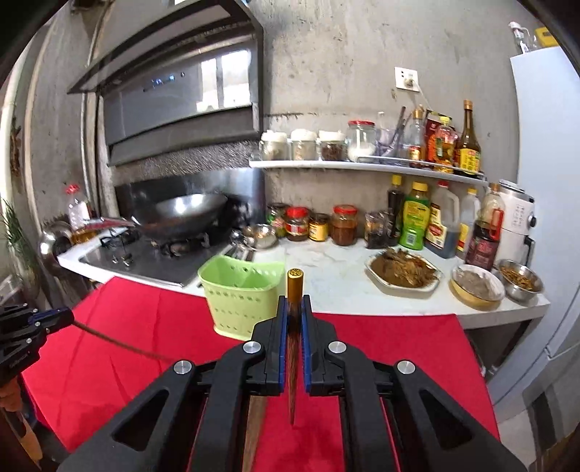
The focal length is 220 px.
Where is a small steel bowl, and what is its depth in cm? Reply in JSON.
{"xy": [262, 235], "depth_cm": 75.5}
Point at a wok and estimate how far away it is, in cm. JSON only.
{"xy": [174, 227], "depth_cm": 58.3}
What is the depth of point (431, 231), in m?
0.687
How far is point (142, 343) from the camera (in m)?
0.356
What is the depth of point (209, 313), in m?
0.459
